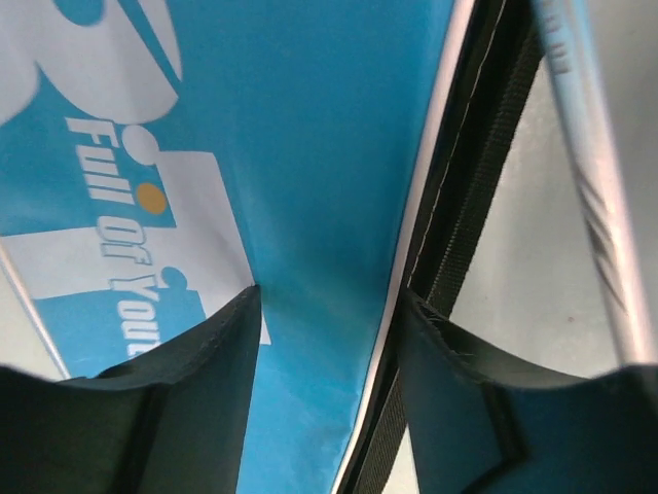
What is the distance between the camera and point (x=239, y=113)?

12.2 centimetres

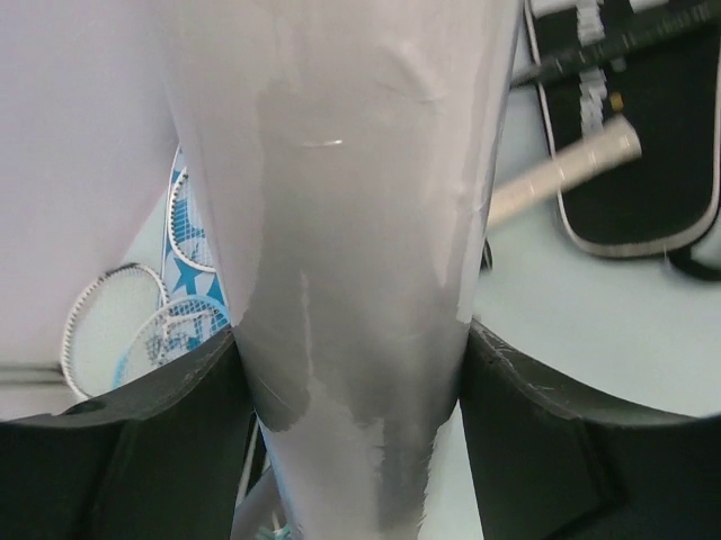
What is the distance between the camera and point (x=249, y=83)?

6.6 centimetres

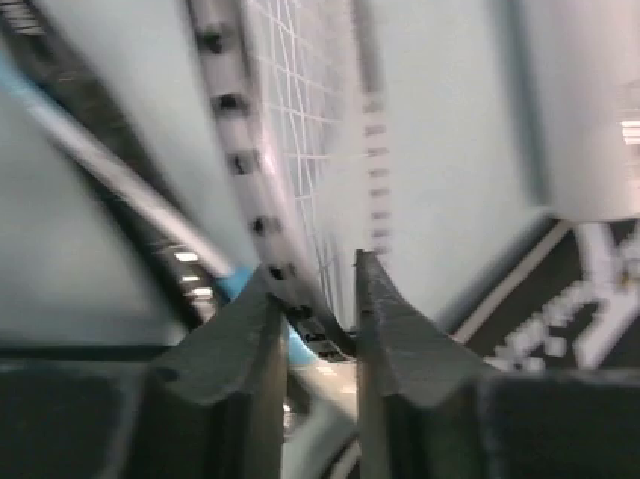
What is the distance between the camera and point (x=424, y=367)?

8.1 centimetres

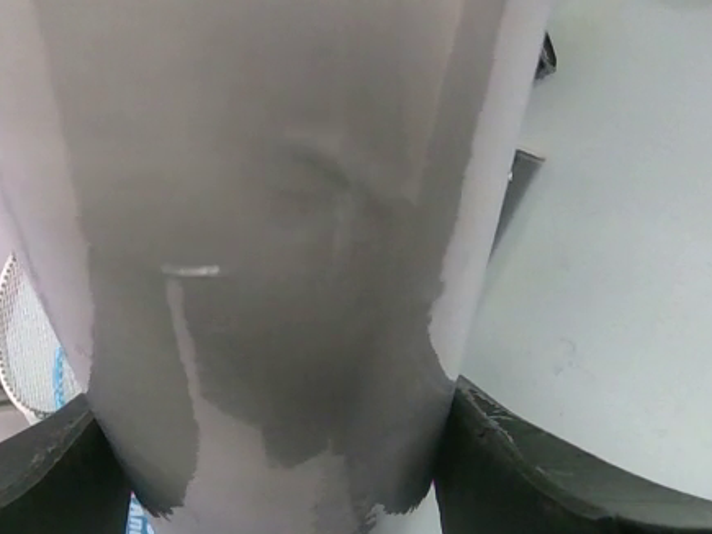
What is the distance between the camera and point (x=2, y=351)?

69.5 centimetres

